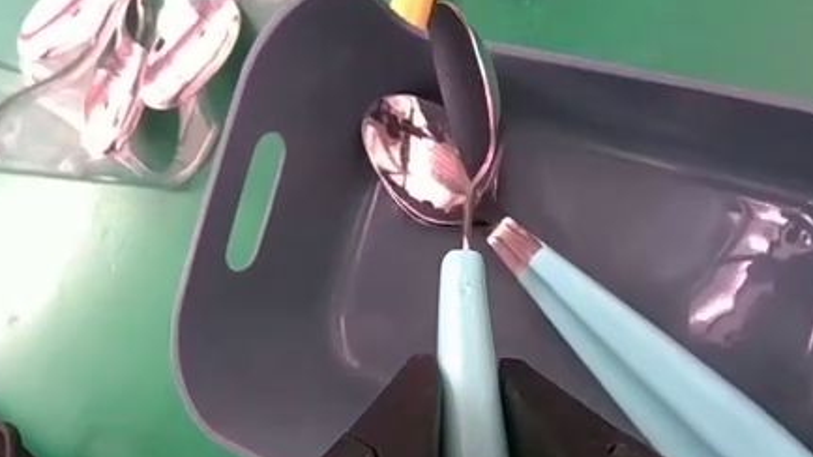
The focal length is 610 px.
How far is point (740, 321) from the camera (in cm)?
20.3
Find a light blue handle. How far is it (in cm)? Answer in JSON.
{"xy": [725, 420], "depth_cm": 18.2}
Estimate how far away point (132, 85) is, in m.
0.283
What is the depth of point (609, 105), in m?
0.197
